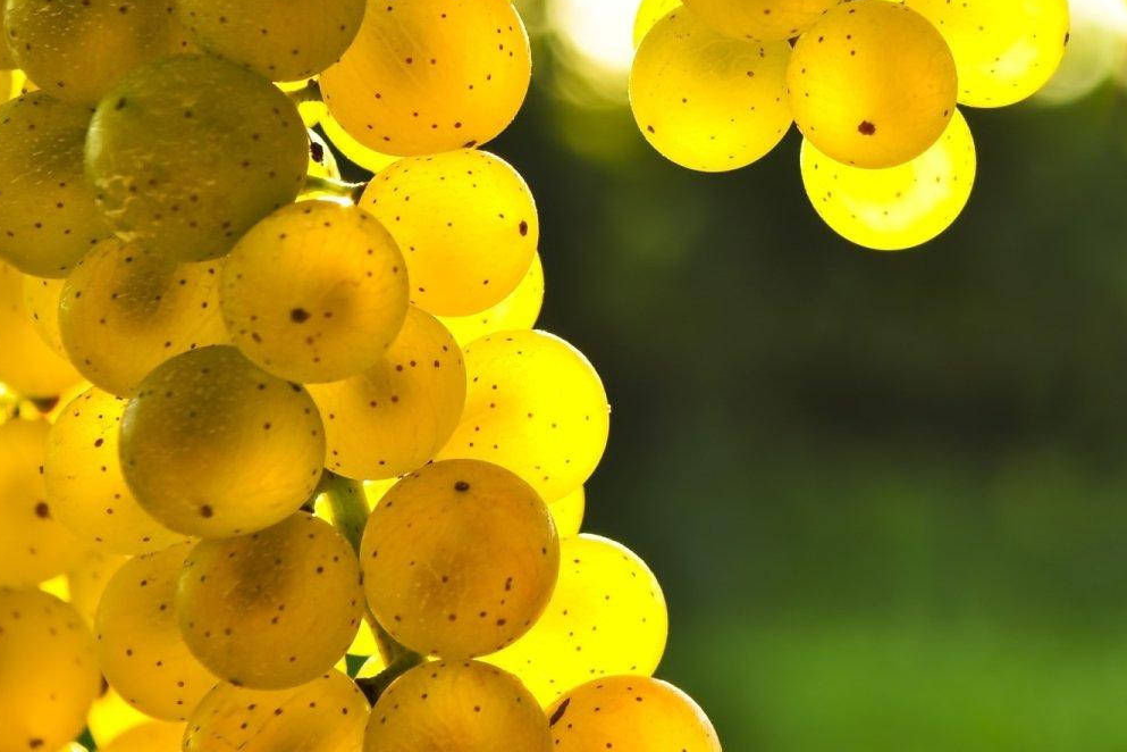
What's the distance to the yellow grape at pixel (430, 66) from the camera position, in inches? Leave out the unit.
8.7

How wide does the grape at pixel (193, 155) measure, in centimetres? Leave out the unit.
1.4

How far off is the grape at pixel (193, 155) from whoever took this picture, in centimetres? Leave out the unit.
20.6

